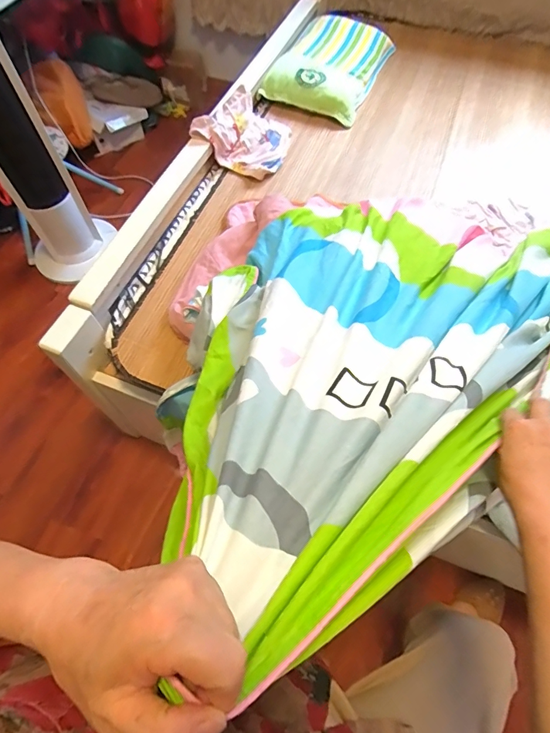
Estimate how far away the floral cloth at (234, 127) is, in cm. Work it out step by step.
Edges: (213, 110), (278, 169)
True size ≈ 21.5 cm
Size in pixels = √((278 − 213)² + (169 − 110)²) = 88 px
Focal length ≈ 410 px
Depth = focal length × true size ÷ size in pixels = 410 × 21.5 ÷ 88 = 100.2 cm
